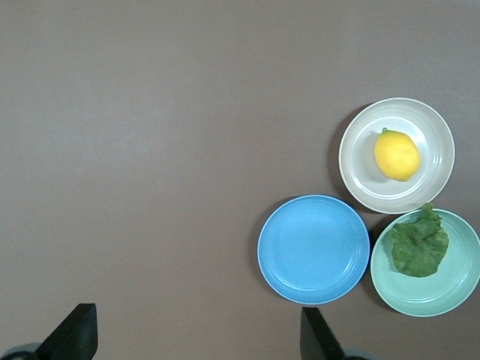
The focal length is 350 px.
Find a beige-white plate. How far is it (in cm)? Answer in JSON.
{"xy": [362, 180], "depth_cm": 61.0}
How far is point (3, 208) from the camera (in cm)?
63.7
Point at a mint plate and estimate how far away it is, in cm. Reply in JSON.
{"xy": [460, 287], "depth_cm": 62.6}
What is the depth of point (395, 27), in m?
0.59
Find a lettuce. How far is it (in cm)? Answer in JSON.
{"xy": [417, 245], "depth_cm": 61.2}
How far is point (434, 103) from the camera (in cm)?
60.4
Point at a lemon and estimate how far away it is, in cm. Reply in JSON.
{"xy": [397, 153], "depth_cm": 54.7}
